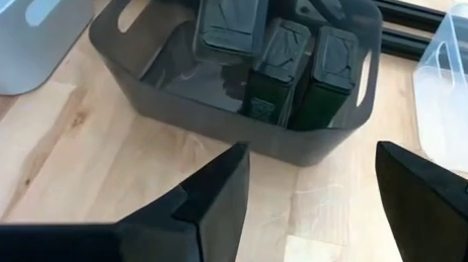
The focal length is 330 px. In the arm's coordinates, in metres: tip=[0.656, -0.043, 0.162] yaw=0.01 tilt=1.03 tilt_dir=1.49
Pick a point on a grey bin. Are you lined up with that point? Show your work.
Grey bin: pixel (193, 102)
Going straight down, the gripper lands at: (261, 260)
Error right in the picture ≈ -0.057 m
Error up in the picture ≈ 0.086 m
Picture right, in the arm's axes = (cos(yaw), sin(yaw)) = (cos(0.01), sin(0.01)) = (1.000, 0.010)
Picture up, in the arm's axes = (-sin(yaw), cos(yaw)) = (-0.010, 1.000)
Move = error right × picture right + error up × picture up = -0.057 × (1.000, 0.010) + 0.086 × (-0.010, 1.000) = (-0.058, 0.085) m
Target = tip + move = (0.656, -0.043) + (-0.058, 0.085) = (0.598, 0.042) m
Distance to move = √((-0.058)² + 0.085²) = 0.103 m
Lined up (within 0.02 m)? 0.103 ≥ 0.02, so no
